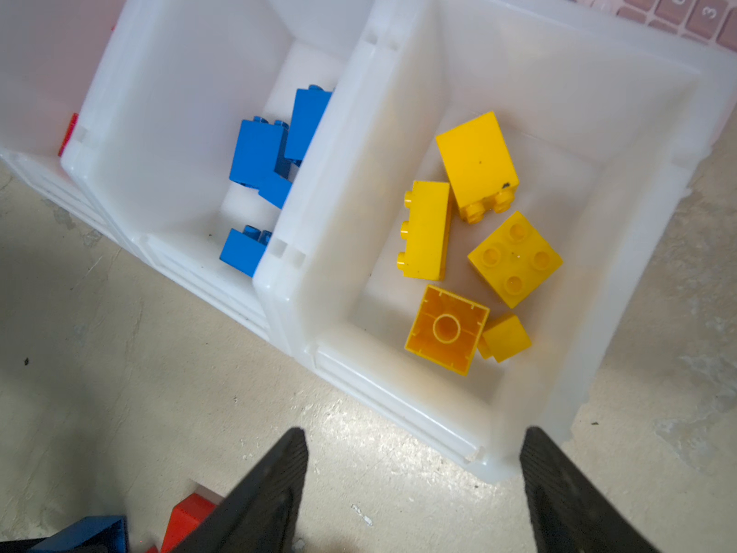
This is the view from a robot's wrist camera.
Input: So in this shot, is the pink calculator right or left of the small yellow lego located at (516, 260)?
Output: right
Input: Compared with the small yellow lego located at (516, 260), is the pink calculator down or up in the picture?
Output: up
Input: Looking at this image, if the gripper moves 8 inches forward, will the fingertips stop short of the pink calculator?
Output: Nope.
